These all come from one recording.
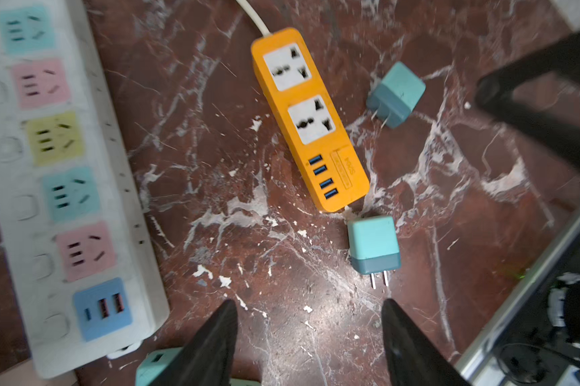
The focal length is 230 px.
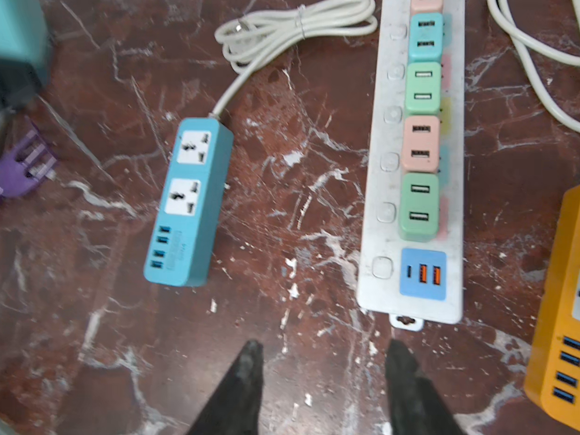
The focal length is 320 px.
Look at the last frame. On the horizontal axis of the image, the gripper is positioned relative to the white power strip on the left.
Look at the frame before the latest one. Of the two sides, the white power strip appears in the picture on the left.
